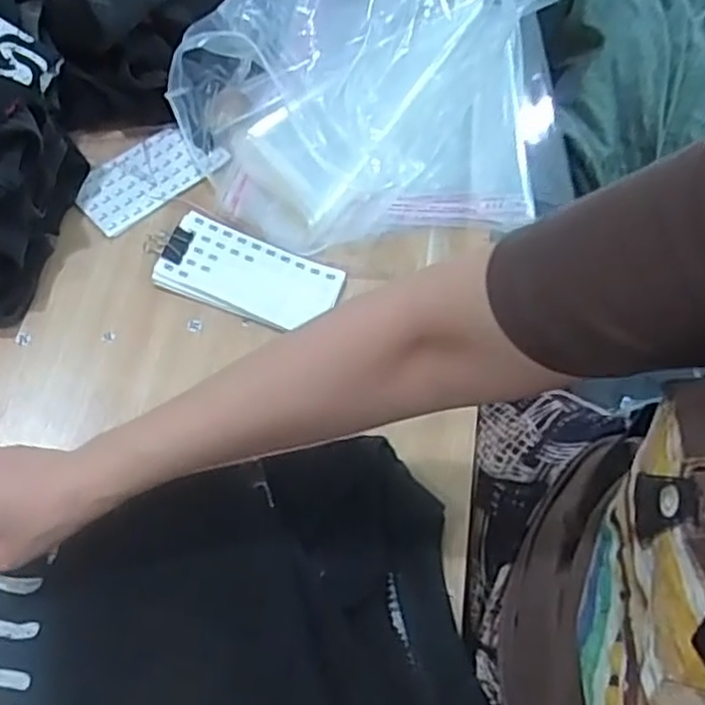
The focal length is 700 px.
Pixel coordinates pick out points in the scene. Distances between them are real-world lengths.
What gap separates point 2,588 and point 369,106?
44.7 cm

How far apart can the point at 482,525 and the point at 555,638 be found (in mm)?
125

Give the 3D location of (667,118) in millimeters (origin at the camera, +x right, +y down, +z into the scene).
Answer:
(562, -436, 1427)

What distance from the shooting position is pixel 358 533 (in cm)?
48.2

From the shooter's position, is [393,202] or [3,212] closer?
[3,212]

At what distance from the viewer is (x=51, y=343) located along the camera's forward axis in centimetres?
51.2

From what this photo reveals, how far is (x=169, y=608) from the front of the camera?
431 millimetres

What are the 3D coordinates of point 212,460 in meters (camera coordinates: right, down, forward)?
(-0.082, 0.061, 0.394)

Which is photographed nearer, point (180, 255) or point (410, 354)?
point (410, 354)

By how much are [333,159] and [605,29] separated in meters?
1.026

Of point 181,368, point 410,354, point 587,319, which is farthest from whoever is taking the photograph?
point 181,368

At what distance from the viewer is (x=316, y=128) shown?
531mm

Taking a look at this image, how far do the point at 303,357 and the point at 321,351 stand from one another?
0.010 metres

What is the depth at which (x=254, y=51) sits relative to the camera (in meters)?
0.542

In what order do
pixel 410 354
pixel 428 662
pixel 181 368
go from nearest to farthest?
1. pixel 410 354
2. pixel 428 662
3. pixel 181 368

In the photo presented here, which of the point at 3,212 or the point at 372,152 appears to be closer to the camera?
the point at 3,212

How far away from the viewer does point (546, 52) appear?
132.1 cm

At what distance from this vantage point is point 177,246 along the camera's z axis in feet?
1.821

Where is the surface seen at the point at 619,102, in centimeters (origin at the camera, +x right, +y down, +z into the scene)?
(47.9, -46.8, 141.8)

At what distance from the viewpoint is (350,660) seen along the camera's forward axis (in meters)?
0.444

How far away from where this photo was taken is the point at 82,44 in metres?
0.556

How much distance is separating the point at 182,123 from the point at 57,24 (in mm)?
132

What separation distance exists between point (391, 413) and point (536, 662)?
162mm
